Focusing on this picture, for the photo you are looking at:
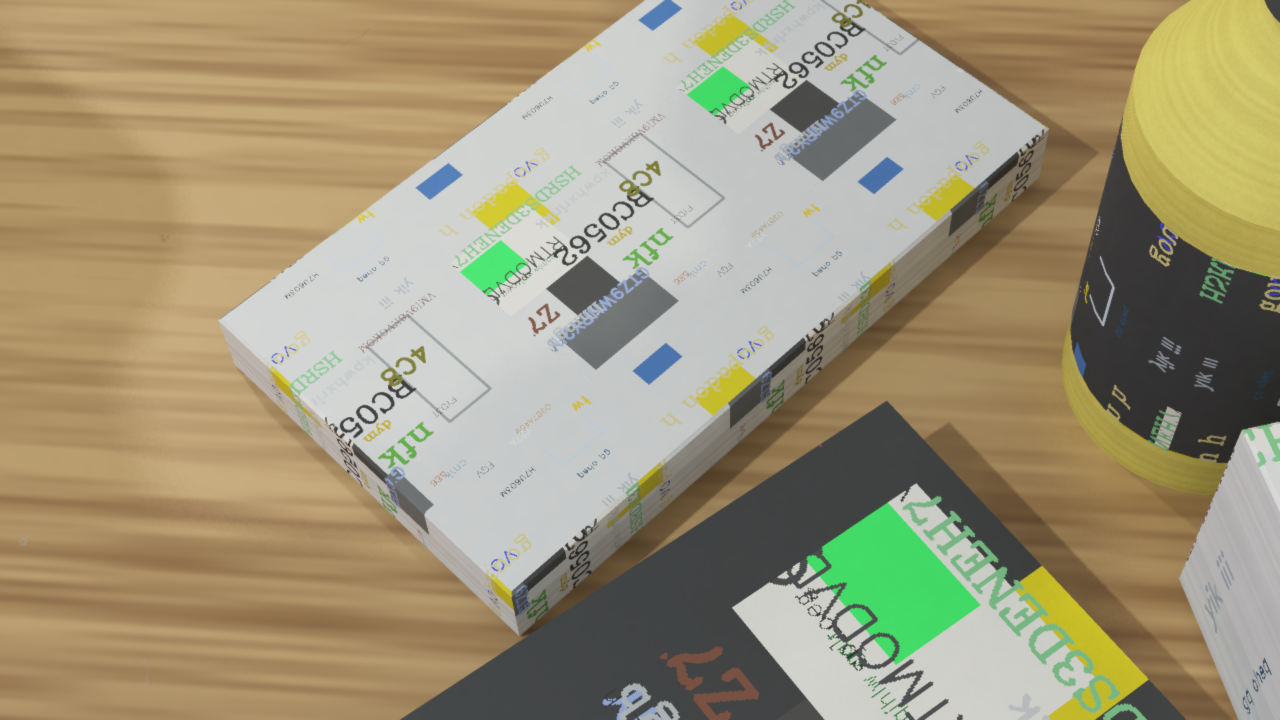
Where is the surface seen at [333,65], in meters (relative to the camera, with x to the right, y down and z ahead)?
(-0.084, -0.081, 0.541)

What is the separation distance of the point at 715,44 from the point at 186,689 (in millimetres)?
209

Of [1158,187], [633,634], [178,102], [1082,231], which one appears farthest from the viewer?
[178,102]

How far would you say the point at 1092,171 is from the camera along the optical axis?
0.512 m

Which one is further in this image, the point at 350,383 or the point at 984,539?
the point at 350,383

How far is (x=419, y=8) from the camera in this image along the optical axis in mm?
552

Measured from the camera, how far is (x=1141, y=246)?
40.7 cm

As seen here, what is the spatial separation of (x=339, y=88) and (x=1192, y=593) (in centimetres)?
25.9

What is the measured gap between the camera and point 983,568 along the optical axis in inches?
16.79

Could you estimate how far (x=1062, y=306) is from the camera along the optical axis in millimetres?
489

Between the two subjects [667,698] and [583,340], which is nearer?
[667,698]

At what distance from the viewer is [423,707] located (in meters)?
0.414

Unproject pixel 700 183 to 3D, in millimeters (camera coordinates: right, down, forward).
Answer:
(15, -43, 488)

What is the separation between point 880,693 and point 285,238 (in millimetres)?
199

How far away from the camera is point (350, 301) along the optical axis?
472 mm

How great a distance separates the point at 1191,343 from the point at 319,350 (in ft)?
0.647

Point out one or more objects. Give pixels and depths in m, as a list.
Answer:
- box (628,275): 0.473 m

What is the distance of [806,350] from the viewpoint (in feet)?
1.529
